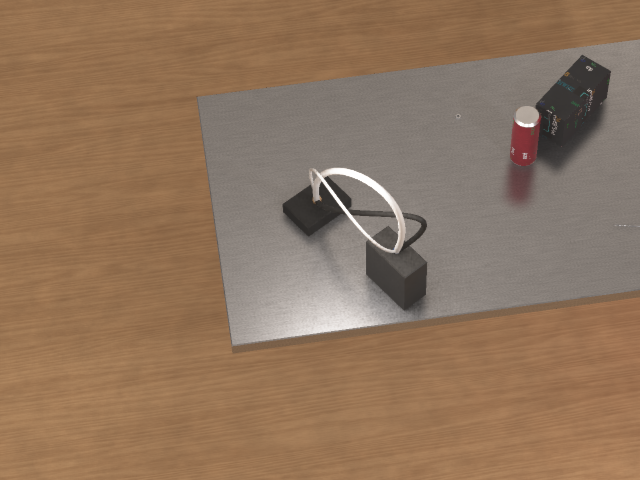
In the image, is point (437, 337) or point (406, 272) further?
point (437, 337)

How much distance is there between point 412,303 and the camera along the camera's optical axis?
354.2 centimetres

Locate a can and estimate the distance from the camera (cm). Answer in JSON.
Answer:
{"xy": [525, 135], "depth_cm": 363.9}

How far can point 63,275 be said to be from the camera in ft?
14.47

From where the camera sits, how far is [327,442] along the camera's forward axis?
4143mm

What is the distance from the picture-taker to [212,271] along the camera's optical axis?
4408 millimetres

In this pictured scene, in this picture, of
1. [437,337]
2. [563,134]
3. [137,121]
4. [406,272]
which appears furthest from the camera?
[137,121]

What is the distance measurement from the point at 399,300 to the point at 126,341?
3.233ft

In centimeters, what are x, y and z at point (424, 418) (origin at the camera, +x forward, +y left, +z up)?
(417.1, -23.3, -39.7)

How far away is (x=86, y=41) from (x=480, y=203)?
5.017ft

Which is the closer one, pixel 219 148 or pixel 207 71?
pixel 219 148

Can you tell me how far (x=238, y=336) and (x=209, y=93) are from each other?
1.32 metres

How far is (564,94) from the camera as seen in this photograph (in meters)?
3.72

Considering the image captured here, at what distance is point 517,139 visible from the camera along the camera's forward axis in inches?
144.09

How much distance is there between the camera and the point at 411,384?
4221mm

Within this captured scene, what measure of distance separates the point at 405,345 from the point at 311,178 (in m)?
0.83

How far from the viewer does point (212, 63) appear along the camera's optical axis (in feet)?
15.64

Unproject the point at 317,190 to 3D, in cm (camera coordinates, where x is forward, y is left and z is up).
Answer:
(356.7, 0.5, 9.4)
